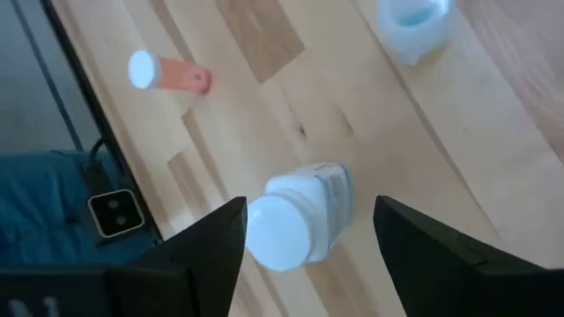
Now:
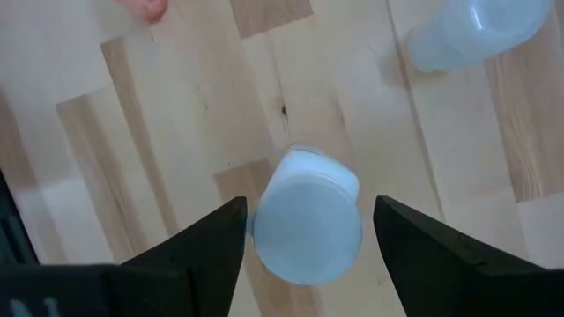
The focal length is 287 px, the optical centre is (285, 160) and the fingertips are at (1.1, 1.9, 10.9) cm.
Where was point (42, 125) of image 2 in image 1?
[163, 177]
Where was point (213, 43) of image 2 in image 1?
[243, 94]
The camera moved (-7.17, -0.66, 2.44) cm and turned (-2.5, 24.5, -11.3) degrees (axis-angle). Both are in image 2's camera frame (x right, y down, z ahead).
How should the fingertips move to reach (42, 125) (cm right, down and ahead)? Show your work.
In image 1: (163, 177)
Lens distortion: small
With the camera's turn undone = (163, 177) rotated by (2.5, -24.5, 11.3) degrees = (-28, 120)
Shift in x = -28 − 42 = -70 px
Pixels from centre = -28 − 285 = -313 px
Depth = (focal length × move right − pixels from centre × move ahead) ÷ shift = (287 × (-7.17) − (-313) × 2.44) ÷ (-70) = (-2057.79 − (-763.72)) ÷ (-70) = -1294.07 ÷ (-70) = 18.5 cm
Right of the camera ≈ -15.9 cm
Down from the camera ≈ -2.3 cm
Offset = (right, down, depth) − fingertips = (-15.9, -2.3, 18.5) − (1.1, 1.9, 10.9) = (-17.0, -4.2, 7.6) cm
Between the fingers? no
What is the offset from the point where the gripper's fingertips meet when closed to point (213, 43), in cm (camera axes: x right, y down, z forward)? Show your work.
In image 1: (243, 94)
Lens distortion: small
With the camera's turn undone = (243, 94) rotated by (2.5, -24.5, 11.3) degrees = (118, 47)
Shift in x = 118 − 213 = -95 px
Pixels from centre = 118 − 285 = -167 px
Depth = (focal length × move right − pixels from centre × move ahead) ÷ shift = (287 × (-7.17) − (-167) × 2.44) ÷ (-95) = (-2057.79 − (-407.48)) ÷ (-95) = -1650.31 ÷ (-95) = 17.4 cm
Right of the camera = (x − centre x) × depth ÷ focal length = (213 − 285) × 17.4 ÷ 287 = -4.4 cm
Down from the camera = (y − centre y) × depth ÷ focal length = (43 − 160) × 17.4 ÷ 287 = -7.1 cm
Offset = (right, down, depth) − fingertips = (-4.4, -7.1, 17.4) − (1.1, 1.9, 10.9) = (-5.5, -9.0, 6.5) cm
Between the fingers? no
